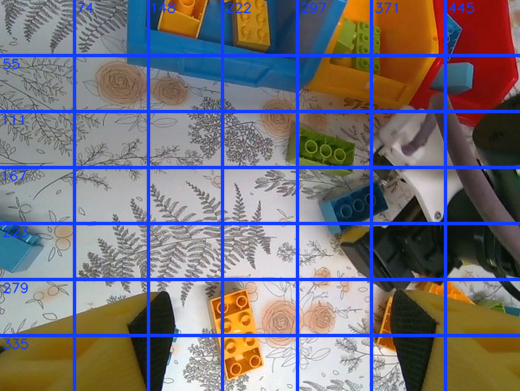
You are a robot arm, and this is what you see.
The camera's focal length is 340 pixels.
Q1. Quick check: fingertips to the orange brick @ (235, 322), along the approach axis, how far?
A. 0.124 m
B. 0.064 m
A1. A

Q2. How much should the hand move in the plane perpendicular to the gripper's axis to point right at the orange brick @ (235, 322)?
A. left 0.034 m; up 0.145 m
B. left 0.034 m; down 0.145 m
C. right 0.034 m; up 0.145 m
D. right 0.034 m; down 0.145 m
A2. B

